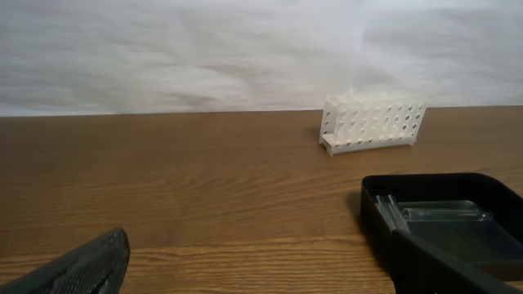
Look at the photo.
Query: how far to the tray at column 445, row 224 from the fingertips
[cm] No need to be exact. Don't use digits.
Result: thirty-four centimetres
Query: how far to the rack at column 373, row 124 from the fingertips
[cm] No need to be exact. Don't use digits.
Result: forty-three centimetres
